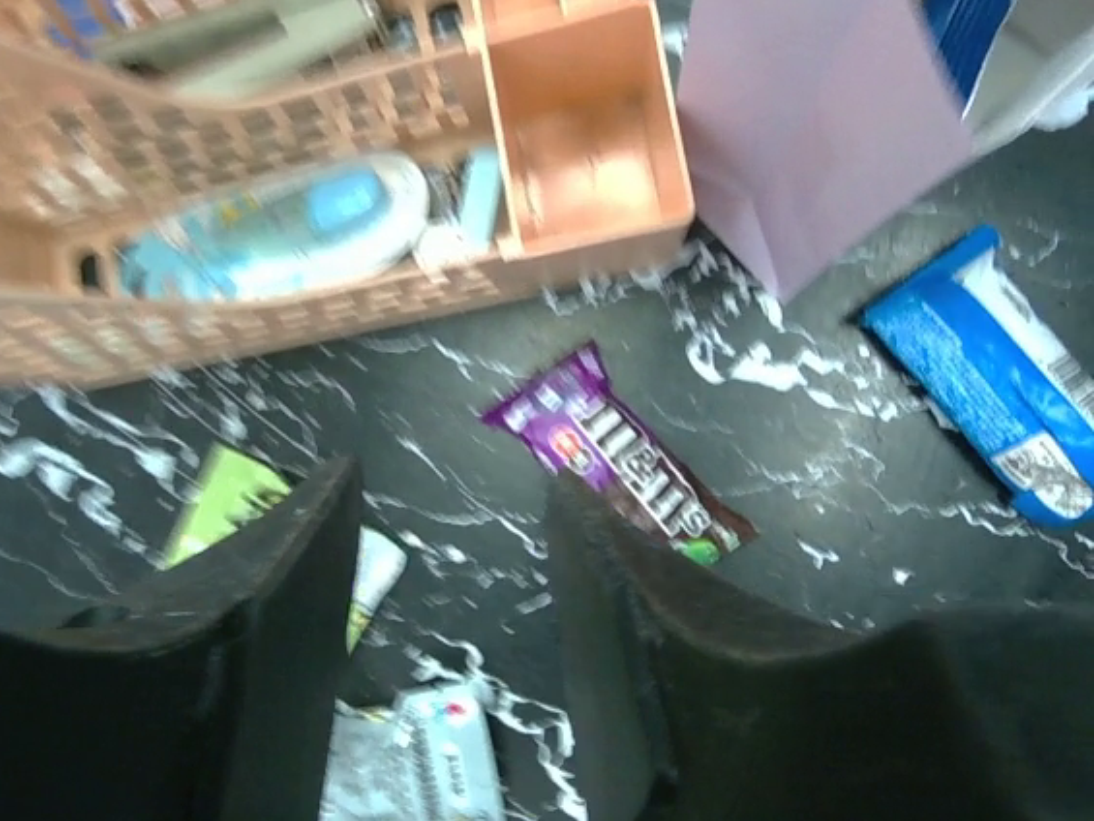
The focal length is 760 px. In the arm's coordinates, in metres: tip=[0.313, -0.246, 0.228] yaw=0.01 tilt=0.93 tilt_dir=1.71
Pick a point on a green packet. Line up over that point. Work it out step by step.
Green packet: pixel (239, 486)
Going straight down, the gripper lands at: (532, 450)
Offset right in the picture ≈ -0.029 m
Offset up in the picture ≈ 0.001 m
Picture right, in the arm's axes = (cos(yaw), sin(yaw)) = (cos(0.01), sin(0.01)) = (1.000, 0.010)
Picture up, in the arm's axes = (-sin(yaw), cos(yaw)) = (-0.010, 1.000)
Move = offset right * picture right + offset up * picture up = -0.029 * (1.000, 0.010) + 0.001 * (-0.010, 1.000) = (-0.029, 0.001) m
New position = tip + move = (0.313, -0.246) + (-0.029, 0.001) = (0.284, -0.245) m
Distance to move = sqrt((-0.029)^2 + 0.001^2) = 0.029 m
Lined up to begin with (within 0.02 m)? 0.029 >= 0.02, so no
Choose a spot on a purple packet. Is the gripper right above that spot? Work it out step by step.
Purple packet: pixel (566, 417)
Going straight down, the gripper lands at: (532, 450)
Offset right in the picture ≈ 0.015 m
Offset up in the picture ≈ 0.015 m
Picture right, in the arm's axes = (cos(yaw), sin(yaw)) = (cos(0.01), sin(0.01)) = (1.000, 0.010)
Picture up, in the arm's axes = (-sin(yaw), cos(yaw)) = (-0.010, 1.000)
Move = offset right * picture right + offset up * picture up = 0.015 * (1.000, 0.010) + 0.015 * (-0.010, 1.000) = (0.015, 0.015) m
New position = tip + move = (0.313, -0.246) + (0.015, 0.015) = (0.328, -0.231) m
Distance to move = sqrt(0.015^2 + 0.015^2) = 0.021 m
Lined up (within 0.02 m)? 0.021 >= 0.02, so no
